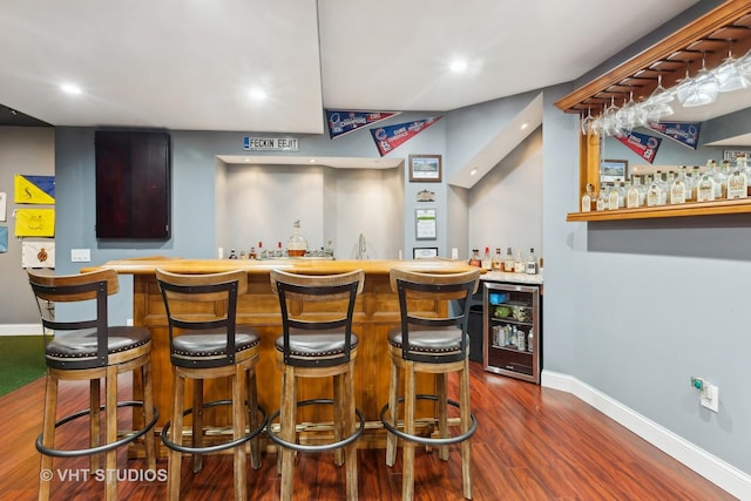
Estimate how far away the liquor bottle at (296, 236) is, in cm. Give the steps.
Edge pixels: (297, 219), (297, 256)
Actual size ≈ 30.4 cm
Size in pixels = 256 − 219 = 37 px
Focal length ≈ 360 px
Distance from the camera = focal length × actual size ÷ size in pixels = 360 × 30.4 ÷ 37 = 295.8 cm
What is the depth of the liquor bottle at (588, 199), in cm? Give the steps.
Edge pixels: (588, 183), (588, 212)
Actual size ≈ 22.9 cm
Size in pixels = 212 − 183 = 29 px
Distance from the camera = focal length × actual size ÷ size in pixels = 360 × 22.9 ÷ 29 = 284.3 cm
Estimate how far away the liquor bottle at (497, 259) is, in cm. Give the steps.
Edge pixels: (497, 247), (497, 271)
Actual size ≈ 26.2 cm
Size in pixels = 271 − 247 = 24 px
Distance from the camera = focal length × actual size ÷ size in pixels = 360 × 26.2 ÷ 24 = 393.0 cm
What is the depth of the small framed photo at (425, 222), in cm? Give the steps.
Edge pixels: (425, 208), (425, 240)
Actual size ≈ 37.6 cm
Size in pixels = 240 − 208 = 32 px
Distance from the camera = focal length × actual size ÷ size in pixels = 360 × 37.6 ÷ 32 = 423.0 cm
